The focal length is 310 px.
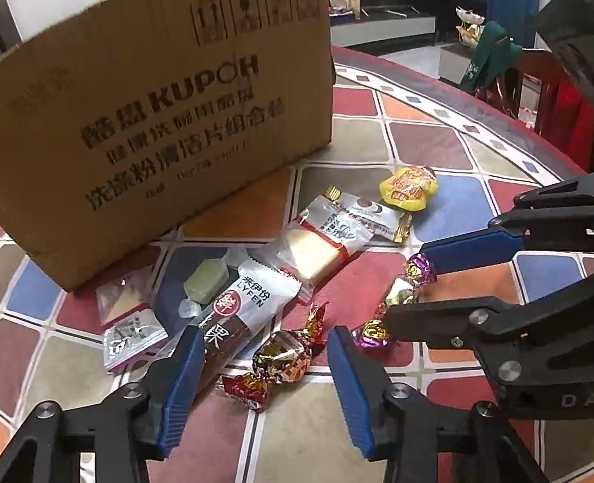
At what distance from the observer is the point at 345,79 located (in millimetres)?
335

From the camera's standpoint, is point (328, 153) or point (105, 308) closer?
point (105, 308)

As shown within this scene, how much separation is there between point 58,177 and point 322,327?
0.153 m

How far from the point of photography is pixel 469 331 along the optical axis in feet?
0.291

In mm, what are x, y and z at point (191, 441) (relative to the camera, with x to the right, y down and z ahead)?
(-46, 92, 113)

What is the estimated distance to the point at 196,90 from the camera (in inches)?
5.54

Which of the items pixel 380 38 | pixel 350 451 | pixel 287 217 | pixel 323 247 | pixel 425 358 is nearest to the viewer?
pixel 350 451

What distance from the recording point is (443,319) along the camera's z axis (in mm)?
103

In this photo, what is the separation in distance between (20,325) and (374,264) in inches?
9.86

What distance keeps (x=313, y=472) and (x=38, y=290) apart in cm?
22.4

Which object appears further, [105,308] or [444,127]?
[444,127]

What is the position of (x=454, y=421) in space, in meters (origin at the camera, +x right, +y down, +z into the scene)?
(0.044, 0.047, 0.064)

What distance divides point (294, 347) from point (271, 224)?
0.294 feet

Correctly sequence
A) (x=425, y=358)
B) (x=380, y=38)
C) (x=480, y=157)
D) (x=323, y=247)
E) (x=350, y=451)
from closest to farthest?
1. (x=350, y=451)
2. (x=425, y=358)
3. (x=323, y=247)
4. (x=480, y=157)
5. (x=380, y=38)

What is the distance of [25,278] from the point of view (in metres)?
0.178

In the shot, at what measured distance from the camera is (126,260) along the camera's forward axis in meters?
0.180

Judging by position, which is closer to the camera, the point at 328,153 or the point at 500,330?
the point at 500,330

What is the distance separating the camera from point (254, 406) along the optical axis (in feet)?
0.400

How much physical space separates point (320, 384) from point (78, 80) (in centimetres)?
17.8

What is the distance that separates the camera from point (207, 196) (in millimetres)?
195

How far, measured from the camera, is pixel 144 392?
67mm

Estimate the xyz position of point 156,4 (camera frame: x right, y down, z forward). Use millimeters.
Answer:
(-59, -108, 96)

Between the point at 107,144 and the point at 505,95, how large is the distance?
0.561 metres
